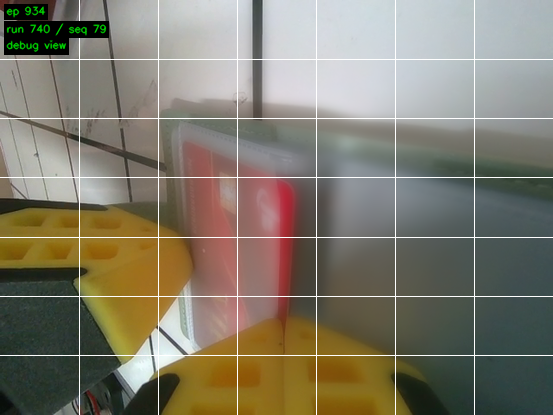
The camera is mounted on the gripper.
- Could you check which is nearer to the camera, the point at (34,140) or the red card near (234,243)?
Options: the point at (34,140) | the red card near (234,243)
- the red card near (234,243)
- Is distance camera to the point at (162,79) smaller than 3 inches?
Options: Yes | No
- No
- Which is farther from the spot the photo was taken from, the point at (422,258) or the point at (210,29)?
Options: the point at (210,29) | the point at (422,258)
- the point at (210,29)
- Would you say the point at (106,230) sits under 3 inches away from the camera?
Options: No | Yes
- No
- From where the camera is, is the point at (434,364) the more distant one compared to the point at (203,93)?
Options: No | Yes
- No
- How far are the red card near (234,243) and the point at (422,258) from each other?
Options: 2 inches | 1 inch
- 2 inches
